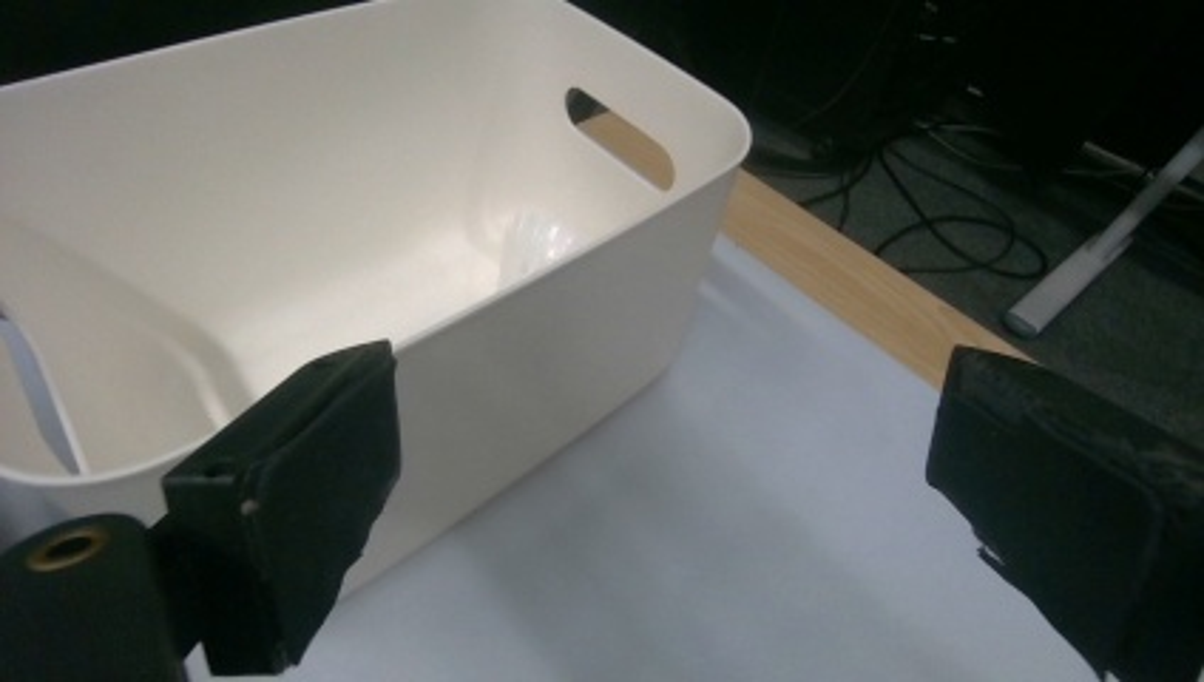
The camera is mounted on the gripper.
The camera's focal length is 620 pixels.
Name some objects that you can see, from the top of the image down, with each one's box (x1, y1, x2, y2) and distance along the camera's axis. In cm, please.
white plastic bin: [0, 0, 750, 585]; 38.3 cm
white metal leg: [1002, 128, 1204, 338]; 122.6 cm
black cable: [875, 148, 1048, 278]; 136.2 cm
black cable: [798, 156, 872, 233]; 154.5 cm
clear plastic object: [500, 213, 582, 287]; 38.9 cm

